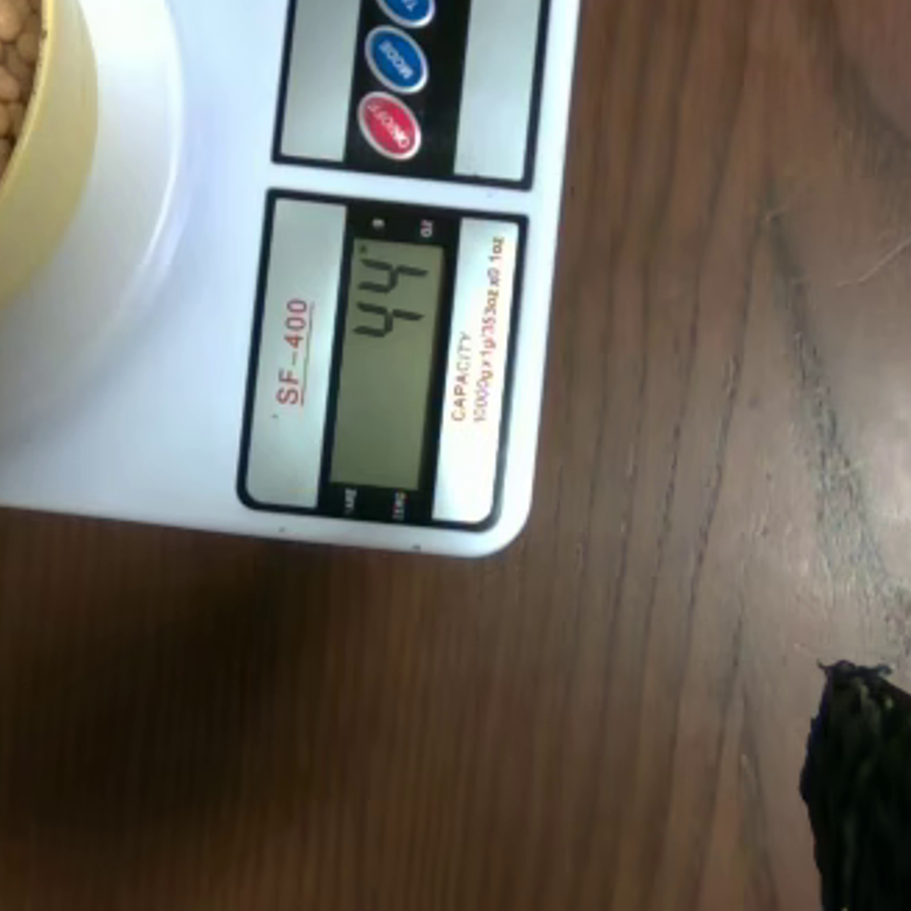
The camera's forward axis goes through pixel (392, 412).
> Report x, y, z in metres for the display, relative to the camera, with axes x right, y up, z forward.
(0.001, 0.031, 0.196)
